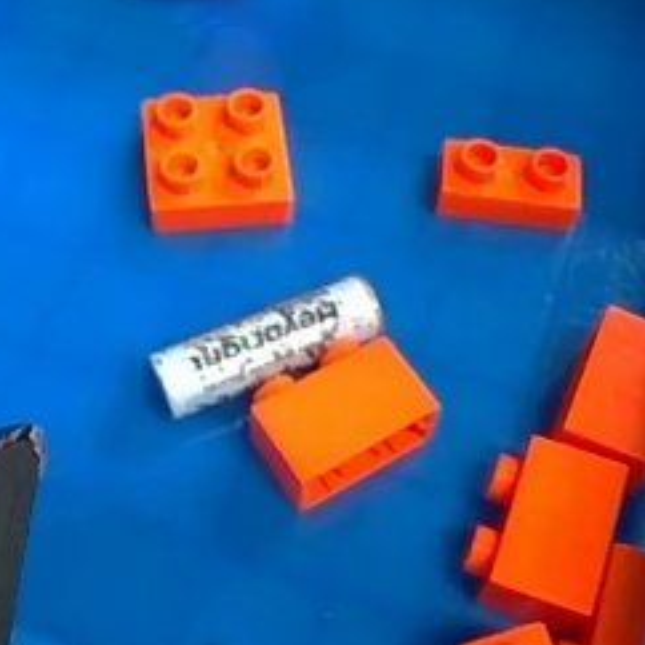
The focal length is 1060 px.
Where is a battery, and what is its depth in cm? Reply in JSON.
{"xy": [209, 369], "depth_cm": 18.9}
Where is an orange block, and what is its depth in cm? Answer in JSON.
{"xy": [326, 427], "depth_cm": 18.7}
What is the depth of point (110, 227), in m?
0.22
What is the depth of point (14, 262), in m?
0.21
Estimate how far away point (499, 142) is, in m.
0.23
